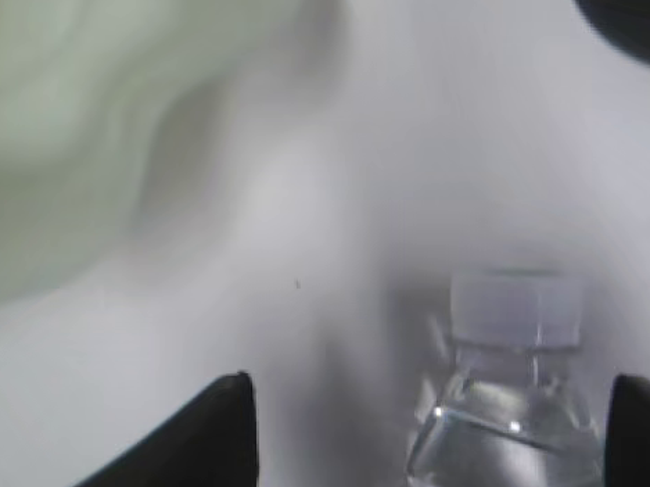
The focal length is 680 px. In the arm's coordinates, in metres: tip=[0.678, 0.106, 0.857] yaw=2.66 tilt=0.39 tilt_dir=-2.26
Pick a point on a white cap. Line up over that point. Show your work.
White cap: at (512, 308)
Spot straight below the gripper: (401, 363)
Gap right in the picture ≈ 0.033 m
Gap up in the picture ≈ 0.016 m
Picture right, in the arm's axes = (cos(yaw), sin(yaw)) = (cos(2.66), sin(2.66)) = (-0.886, 0.463)
Picture up, in the arm's axes = (-sin(yaw), cos(yaw)) = (-0.463, -0.886)
Move = gap right × picture right + gap up × picture up = 0.033 × (-0.886, 0.463) + 0.016 × (-0.463, -0.886) = (-0.037, 0.001) m
Target = tip + move = (0.678, 0.106) + (-0.037, 0.001) = (0.641, 0.107) m
Distance to move = √((-0.037)² + 0.001²) = 0.037 m
Lined up already (within 0.02 m)? 0.037 ≥ 0.02, so no
